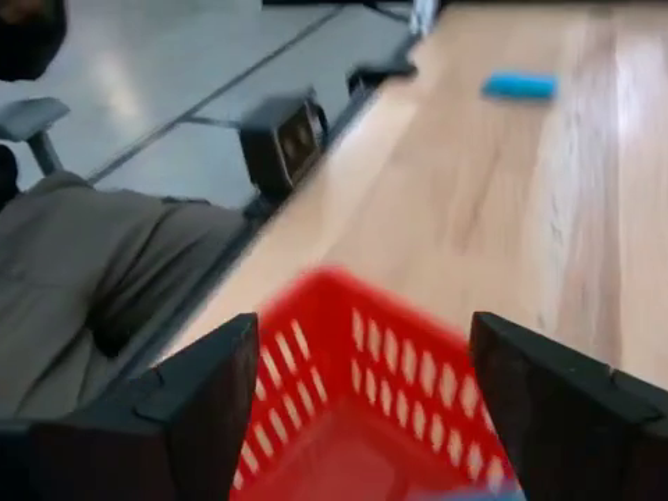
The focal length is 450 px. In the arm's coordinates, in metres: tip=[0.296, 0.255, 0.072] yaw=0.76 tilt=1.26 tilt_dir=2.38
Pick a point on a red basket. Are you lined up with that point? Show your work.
Red basket: pixel (372, 430)
Spot straight below the gripper: (386, 471)
Gap right in the image ~ -0.002 m
Gap up in the image ~ 0.015 m
Image right, in the arm's axes = (cos(yaw), sin(yaw)) = (cos(0.76), sin(0.76)) = (0.725, 0.689)
Image up, in the arm's axes = (-sin(yaw), cos(yaw)) = (-0.689, 0.725)
Move = gap right * image right + gap up * image up = -0.002 * (0.725, 0.689) + 0.015 * (-0.689, 0.725) = (-0.012, 0.009) m
Goal = tip + move = (0.296, 0.255) + (-0.012, 0.009) = (0.284, 0.264) m
Length of the move = sqrt((-0.012)**2 + 0.009**2) = 0.015 m
Lined up (within 0.02 m)? 0.015 < 0.02, so yes
